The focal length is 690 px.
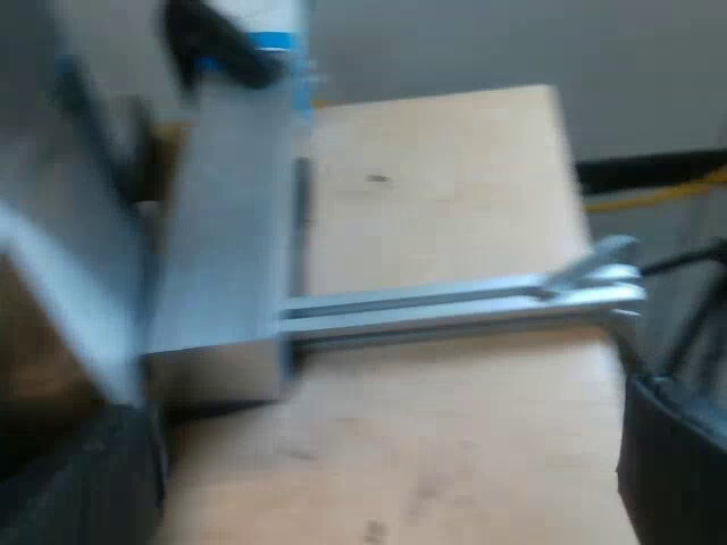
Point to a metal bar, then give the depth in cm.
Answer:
(454, 304), 48.0 cm

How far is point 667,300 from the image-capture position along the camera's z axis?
1.426 metres

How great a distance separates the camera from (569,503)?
0.424m

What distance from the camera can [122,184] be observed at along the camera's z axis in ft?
1.500

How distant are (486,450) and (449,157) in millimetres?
269

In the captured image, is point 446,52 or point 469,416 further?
point 446,52

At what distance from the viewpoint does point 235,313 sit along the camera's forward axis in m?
0.429

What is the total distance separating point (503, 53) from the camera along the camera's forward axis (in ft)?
3.837

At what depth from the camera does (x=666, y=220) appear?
1.541 metres

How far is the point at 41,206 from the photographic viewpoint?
33.6cm

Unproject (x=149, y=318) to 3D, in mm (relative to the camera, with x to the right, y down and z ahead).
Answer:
(-141, 21, 437)

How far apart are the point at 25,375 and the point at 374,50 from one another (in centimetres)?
90.6

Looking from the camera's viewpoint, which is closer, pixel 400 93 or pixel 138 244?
pixel 138 244

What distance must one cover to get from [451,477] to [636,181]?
4.094ft

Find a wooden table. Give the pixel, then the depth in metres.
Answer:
(454,193), 0.579 metres

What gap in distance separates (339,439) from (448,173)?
25.4 cm

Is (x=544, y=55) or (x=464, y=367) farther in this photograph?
(x=544, y=55)

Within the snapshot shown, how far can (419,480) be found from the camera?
1.442ft

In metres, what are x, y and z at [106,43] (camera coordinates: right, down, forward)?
(-0.310, -0.280, 0.813)
